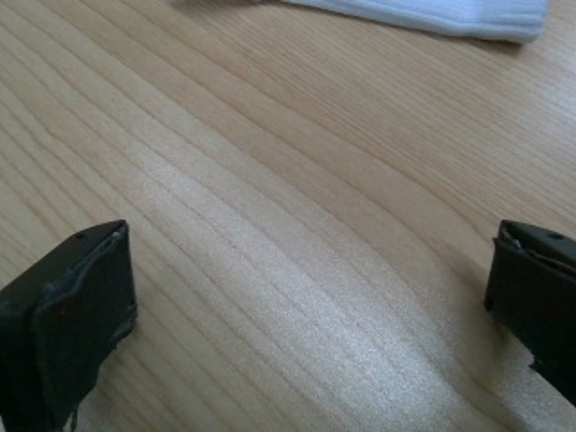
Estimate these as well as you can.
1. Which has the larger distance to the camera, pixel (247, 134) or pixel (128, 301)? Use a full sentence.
Of pixel (247, 134) and pixel (128, 301), the more remote from the camera is pixel (247, 134).
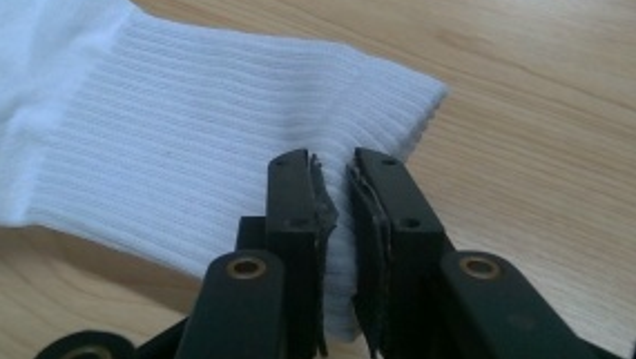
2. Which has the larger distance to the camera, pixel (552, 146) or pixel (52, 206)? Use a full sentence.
Of pixel (552, 146) and pixel (52, 206), the more remote from the camera is pixel (552, 146).
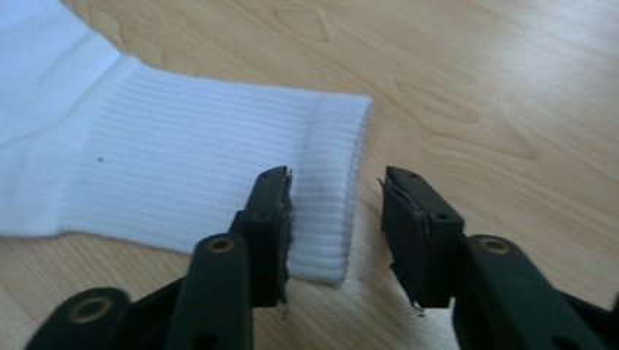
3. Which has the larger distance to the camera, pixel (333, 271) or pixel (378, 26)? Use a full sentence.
Of pixel (333, 271) and pixel (378, 26), the more remote from the camera is pixel (378, 26).
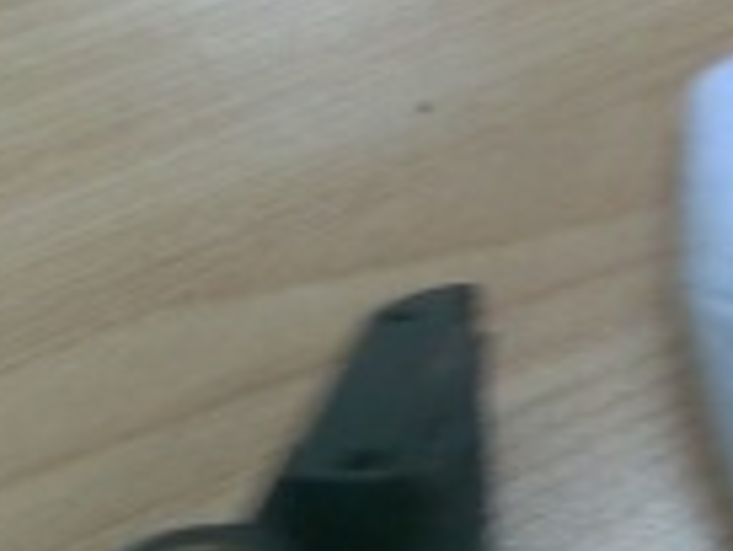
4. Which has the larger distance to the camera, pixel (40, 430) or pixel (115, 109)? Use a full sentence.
Of pixel (40, 430) and pixel (115, 109), the more remote from the camera is pixel (115, 109).
